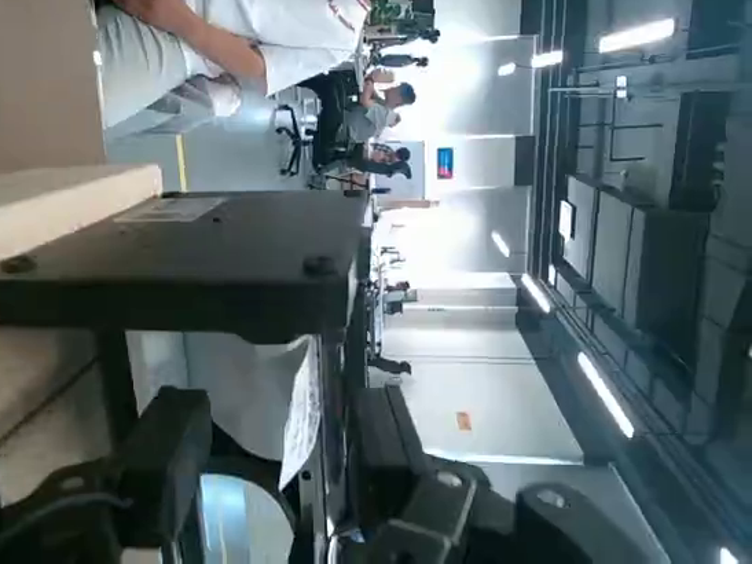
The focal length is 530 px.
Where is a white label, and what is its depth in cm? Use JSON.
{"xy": [304, 418], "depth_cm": 21.0}
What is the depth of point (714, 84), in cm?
418.4
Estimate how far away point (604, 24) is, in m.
5.974
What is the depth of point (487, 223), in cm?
672.2
